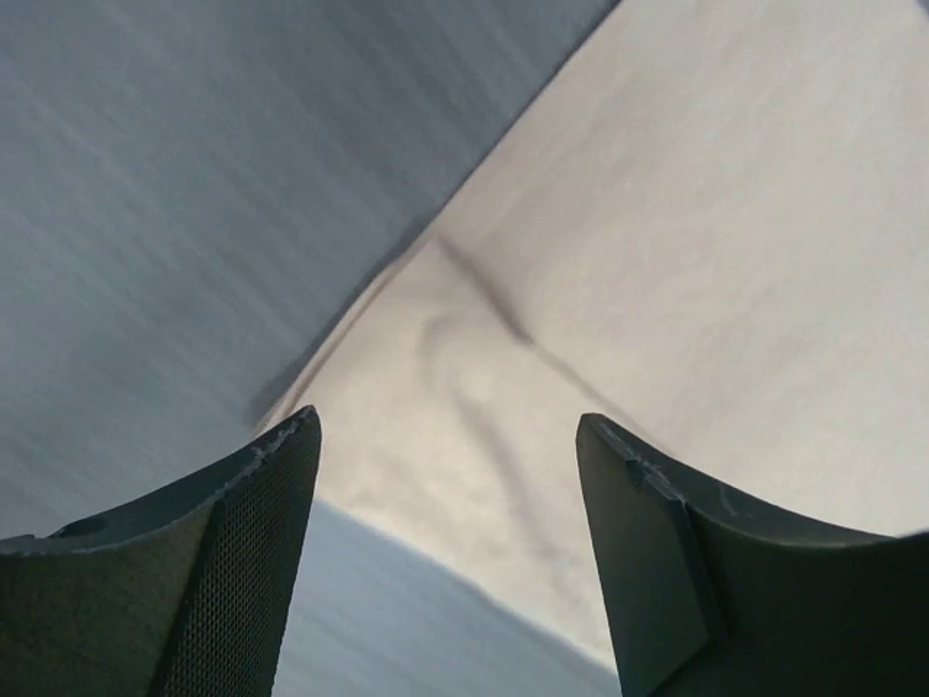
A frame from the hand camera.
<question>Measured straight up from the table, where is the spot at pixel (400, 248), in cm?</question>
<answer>0.0 cm</answer>
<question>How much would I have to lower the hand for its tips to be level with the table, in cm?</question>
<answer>10.9 cm</answer>
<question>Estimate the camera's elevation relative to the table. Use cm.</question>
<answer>24.2 cm</answer>
